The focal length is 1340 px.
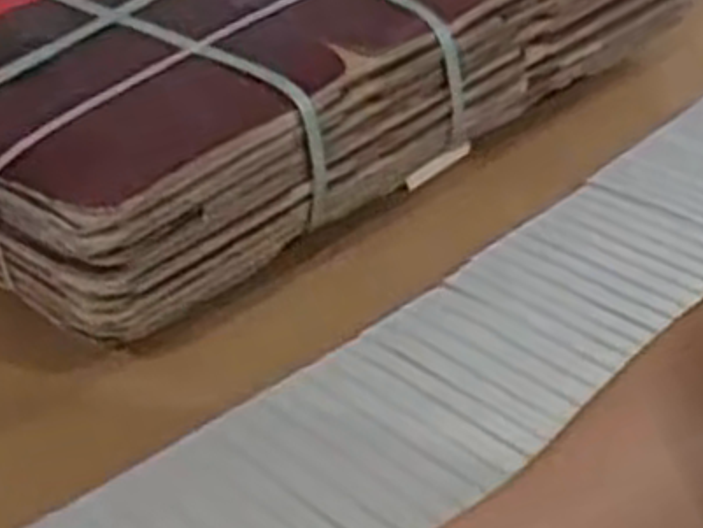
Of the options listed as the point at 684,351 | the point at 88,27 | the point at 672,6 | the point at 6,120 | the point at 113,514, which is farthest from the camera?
the point at 672,6

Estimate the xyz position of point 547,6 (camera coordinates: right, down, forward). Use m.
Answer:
(0.117, -0.154, 0.801)

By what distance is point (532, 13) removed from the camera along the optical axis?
79.2cm

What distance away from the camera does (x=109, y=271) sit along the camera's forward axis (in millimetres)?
610

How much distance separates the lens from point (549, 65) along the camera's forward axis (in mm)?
813

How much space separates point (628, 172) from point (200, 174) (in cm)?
28.9

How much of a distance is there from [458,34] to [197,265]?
0.211 m

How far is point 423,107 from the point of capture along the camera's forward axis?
29.02 inches

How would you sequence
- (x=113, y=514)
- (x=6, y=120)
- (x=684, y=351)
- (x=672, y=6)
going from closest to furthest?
(x=684, y=351) → (x=113, y=514) → (x=6, y=120) → (x=672, y=6)

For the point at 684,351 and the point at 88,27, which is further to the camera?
the point at 88,27

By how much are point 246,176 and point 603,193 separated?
23.5cm

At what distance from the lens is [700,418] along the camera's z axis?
389mm

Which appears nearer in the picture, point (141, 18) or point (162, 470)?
point (162, 470)

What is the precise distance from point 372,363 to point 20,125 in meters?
0.210

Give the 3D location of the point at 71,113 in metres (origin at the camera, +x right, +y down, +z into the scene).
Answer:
(-0.138, -0.074, 0.653)

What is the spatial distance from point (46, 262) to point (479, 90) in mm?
273

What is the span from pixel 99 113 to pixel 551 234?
26.1cm

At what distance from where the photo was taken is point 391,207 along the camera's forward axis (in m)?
0.780

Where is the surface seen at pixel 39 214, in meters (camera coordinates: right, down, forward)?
(-0.145, -0.023, 0.617)

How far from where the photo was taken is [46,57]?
71.4 centimetres

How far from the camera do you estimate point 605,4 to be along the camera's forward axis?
842 millimetres

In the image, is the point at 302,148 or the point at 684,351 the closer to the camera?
the point at 684,351

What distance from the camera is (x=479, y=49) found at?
2.494 feet
